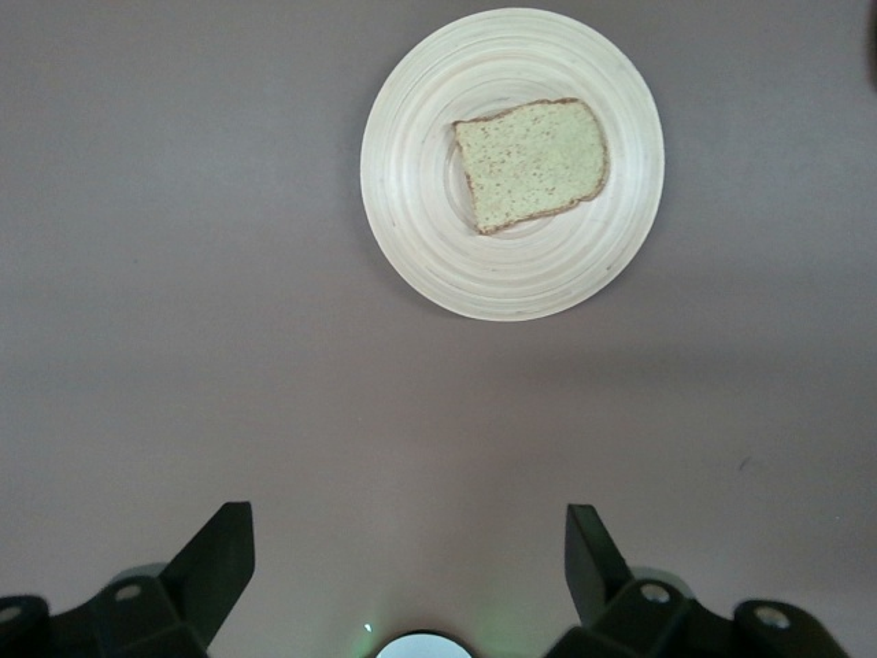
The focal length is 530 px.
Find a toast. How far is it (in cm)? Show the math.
Position in the image: (532, 163)
Edges: (467, 179), (605, 143)
Apparent size = √((605 - 467)² + (179 - 143)²) = 143 px
Actual size ≈ 14.1 cm
Distance from the camera = focal length × actual size / apparent size = 530 × 14.1 / 143 = 52.3 cm
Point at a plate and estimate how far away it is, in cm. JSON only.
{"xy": [418, 206], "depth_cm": 56.2}
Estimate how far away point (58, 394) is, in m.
0.64
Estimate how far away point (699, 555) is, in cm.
65.8
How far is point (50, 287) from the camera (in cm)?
60.9
